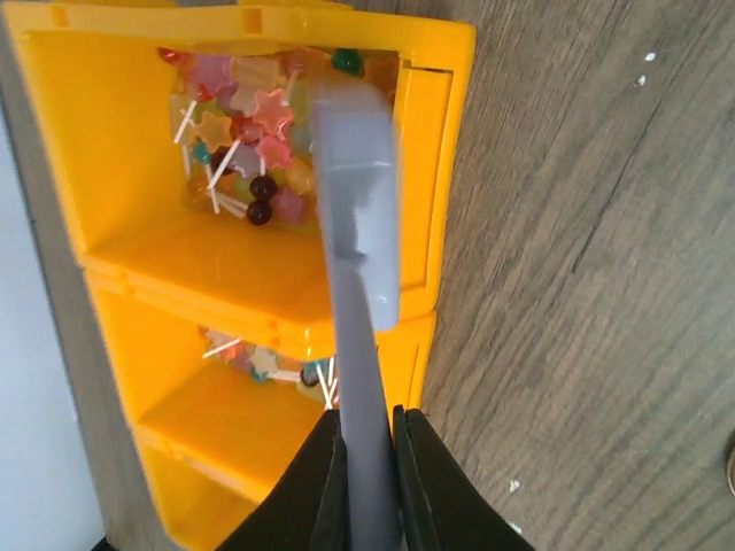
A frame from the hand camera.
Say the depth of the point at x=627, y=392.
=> About 22.0 cm.
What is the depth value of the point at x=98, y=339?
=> About 42.1 cm.
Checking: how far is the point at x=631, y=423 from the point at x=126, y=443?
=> About 49.8 cm.
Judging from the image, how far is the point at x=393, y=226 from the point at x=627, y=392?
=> About 16.5 cm.
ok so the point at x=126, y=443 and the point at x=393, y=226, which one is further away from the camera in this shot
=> The point at x=126, y=443.
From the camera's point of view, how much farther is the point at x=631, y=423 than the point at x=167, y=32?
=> About 6.6 cm.
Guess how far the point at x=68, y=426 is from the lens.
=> About 55.7 cm.
